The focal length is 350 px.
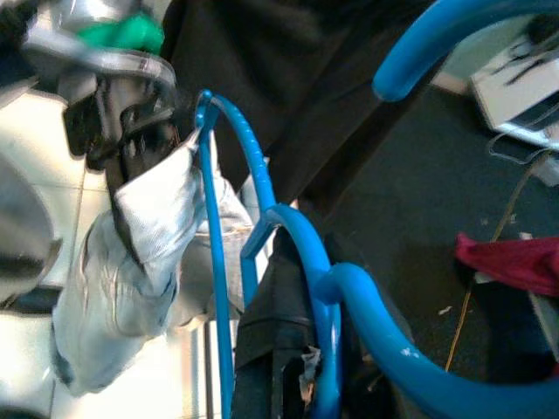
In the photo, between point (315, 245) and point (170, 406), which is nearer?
point (315, 245)

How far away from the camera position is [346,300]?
63 millimetres

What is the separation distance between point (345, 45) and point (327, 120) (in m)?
0.118

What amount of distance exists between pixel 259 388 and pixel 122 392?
92.5 centimetres

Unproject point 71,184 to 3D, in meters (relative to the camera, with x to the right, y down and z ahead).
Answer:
(-0.551, -0.058, 0.921)

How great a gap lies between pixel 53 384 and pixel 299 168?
0.728 m

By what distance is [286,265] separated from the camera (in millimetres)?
75

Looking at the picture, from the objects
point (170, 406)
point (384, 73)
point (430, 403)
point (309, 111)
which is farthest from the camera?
point (170, 406)

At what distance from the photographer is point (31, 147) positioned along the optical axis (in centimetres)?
91.5

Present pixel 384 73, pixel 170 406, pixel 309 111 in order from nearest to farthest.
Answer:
pixel 384 73
pixel 309 111
pixel 170 406

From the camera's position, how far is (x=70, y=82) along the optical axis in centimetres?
23.1

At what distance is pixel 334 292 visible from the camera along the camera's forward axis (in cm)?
6.4

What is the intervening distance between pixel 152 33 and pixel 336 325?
0.260 m

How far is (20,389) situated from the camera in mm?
751

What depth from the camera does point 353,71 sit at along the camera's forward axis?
0.410 m

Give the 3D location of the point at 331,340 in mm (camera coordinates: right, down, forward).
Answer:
(9, 24, 64)

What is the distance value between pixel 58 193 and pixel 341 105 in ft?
2.620

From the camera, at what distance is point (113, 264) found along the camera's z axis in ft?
0.814

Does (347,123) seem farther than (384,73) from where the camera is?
Yes

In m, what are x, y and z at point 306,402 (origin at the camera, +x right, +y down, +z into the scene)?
(0.004, 0.034, 0.060)

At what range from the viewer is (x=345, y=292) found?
0.205 ft

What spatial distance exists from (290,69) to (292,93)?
0.111 feet

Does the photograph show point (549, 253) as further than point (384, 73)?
Yes
